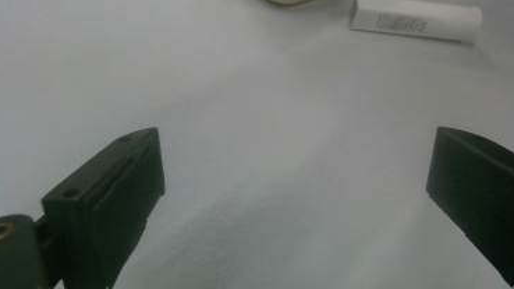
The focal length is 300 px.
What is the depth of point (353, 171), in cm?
15.4
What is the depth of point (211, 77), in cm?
18.2
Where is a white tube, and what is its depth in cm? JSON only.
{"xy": [386, 14], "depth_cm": 21.2}
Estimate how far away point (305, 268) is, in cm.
12.4
